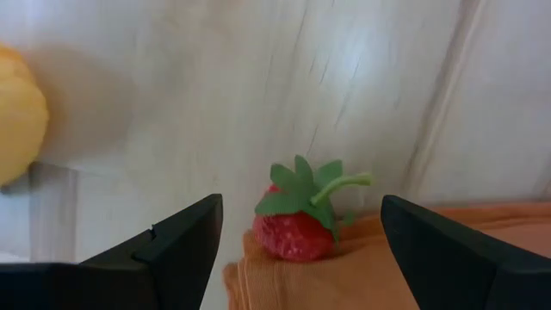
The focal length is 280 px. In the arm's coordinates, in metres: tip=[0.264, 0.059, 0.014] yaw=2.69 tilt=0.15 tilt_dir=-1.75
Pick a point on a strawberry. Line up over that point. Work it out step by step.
Strawberry: pixel (296, 226)
Where the gripper would land: (303, 205)
Gap right in the image ≈ -0.003 m
Gap up in the image ≈ -0.003 m
Image right, in the arm's axes = (cos(yaw), sin(yaw)) = (cos(2.69), sin(2.69)) = (-0.900, 0.436)
Image up, in the arm's axes = (-sin(yaw), cos(yaw)) = (-0.436, -0.900)
Move = gap right × image right + gap up × image up = -0.003 × (-0.900, 0.436) + (-0.003) × (-0.436, -0.900) = (0.004, 0.001) m
Target = tip + move = (0.264, 0.059) + (0.004, 0.001) = (0.268, 0.060) m
Distance to move = √(0.004² + 0.001²) = 0.004 m
Lined up before the move (within 0.02 m)? 0.004 < 0.02, so yes
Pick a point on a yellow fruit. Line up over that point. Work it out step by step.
Yellow fruit: pixel (17, 112)
Where the gripper would land: (303, 205)
Gap right in the image ≈ -0.097 m
Gap up in the image ≈ 0.037 m
Image right, in the arm's axes = (cos(yaw), sin(yaw)) = (cos(2.69), sin(2.69)) = (-0.900, 0.436)
Image up, in the arm's axes = (-sin(yaw), cos(yaw)) = (-0.436, -0.900)
Move = gap right × image right + gap up × image up = -0.097 × (-0.900, 0.436) + 0.037 × (-0.436, -0.900) = (0.071, -0.076) m
Target = tip + move = (0.264, 0.059) + (0.071, -0.076) = (0.335, -0.017) m
Distance to move = √(0.071² + (-0.076)²) = 0.104 m
Lined up before the move (within 0.02 m)? 0.104 ≥ 0.02, so no
